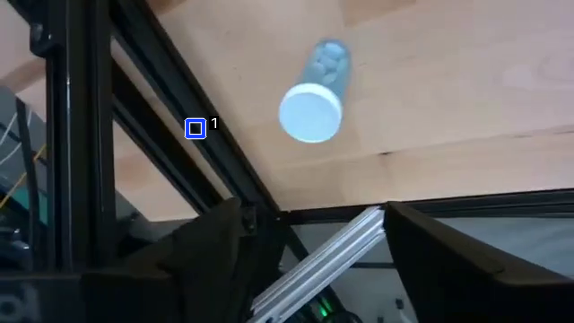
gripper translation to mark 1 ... left 8 cm; up 1 cm; forward 11 cm
